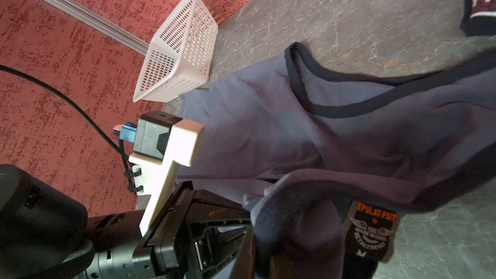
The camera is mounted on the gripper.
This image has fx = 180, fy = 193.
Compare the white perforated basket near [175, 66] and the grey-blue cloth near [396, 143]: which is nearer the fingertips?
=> the grey-blue cloth
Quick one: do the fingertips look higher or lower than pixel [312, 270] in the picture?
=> higher
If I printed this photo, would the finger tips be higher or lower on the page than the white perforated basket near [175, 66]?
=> lower
